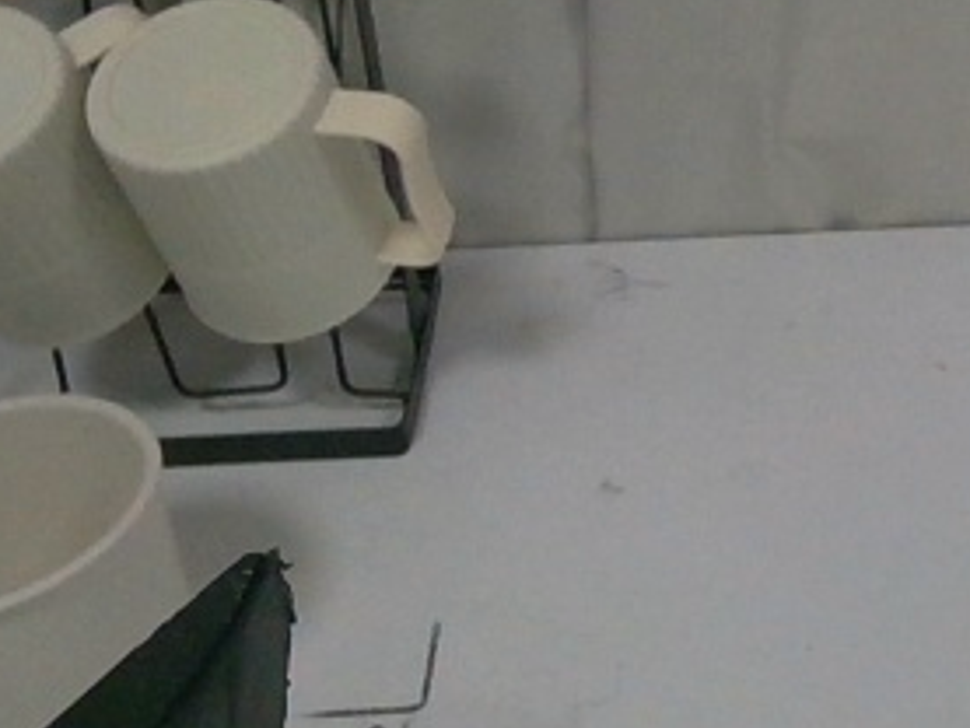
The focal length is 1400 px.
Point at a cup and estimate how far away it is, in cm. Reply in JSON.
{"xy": [225, 127], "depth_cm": 42.7}
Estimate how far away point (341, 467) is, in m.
0.523
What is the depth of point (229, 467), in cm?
52.5
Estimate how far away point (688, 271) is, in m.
0.643
